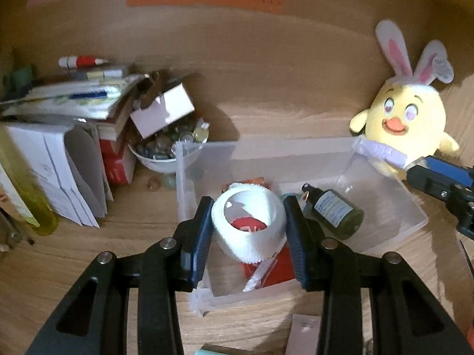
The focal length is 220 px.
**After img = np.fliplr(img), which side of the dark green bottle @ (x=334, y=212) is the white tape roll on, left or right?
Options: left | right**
right

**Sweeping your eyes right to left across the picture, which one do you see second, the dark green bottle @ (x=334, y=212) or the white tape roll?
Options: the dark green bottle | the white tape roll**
the white tape roll

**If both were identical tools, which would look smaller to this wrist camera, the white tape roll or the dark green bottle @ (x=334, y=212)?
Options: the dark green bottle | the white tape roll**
the dark green bottle

